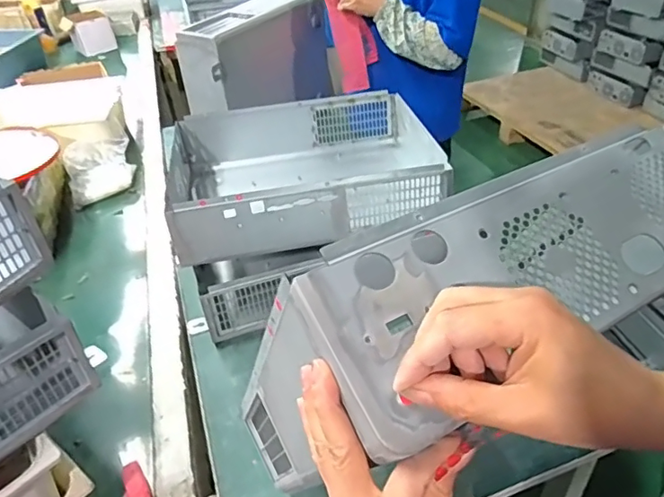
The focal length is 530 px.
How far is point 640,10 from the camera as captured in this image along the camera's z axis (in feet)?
7.755

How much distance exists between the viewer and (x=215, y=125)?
989 mm

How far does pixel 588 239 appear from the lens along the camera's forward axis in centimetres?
33.0

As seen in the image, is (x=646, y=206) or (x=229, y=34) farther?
(x=229, y=34)

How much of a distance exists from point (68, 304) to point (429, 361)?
33.38 inches

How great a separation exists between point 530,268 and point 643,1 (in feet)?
8.721

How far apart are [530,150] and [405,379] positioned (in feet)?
8.468

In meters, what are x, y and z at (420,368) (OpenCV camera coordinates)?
(0.041, 0.056, 0.245)

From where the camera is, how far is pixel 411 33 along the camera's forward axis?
1115mm

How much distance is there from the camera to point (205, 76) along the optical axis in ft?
3.491

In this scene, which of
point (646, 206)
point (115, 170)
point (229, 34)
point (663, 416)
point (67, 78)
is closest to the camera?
point (663, 416)

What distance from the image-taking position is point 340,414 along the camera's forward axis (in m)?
0.270

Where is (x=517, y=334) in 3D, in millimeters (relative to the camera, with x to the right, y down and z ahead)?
(79, 37, 222)

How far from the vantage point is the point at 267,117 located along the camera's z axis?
3.267 ft

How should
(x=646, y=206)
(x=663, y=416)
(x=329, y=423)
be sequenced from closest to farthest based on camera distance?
(x=663, y=416) → (x=329, y=423) → (x=646, y=206)

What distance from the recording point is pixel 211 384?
2.541 feet

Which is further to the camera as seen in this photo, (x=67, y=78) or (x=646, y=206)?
(x=67, y=78)

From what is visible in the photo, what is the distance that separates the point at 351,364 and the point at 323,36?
1.193 meters

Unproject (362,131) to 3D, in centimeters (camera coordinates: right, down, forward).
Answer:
(6.1, -23.1, 103.5)

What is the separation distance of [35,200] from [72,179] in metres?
0.196

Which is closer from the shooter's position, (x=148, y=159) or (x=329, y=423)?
(x=329, y=423)

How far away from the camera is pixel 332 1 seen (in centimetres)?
117.1

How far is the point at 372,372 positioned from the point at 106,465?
586 mm
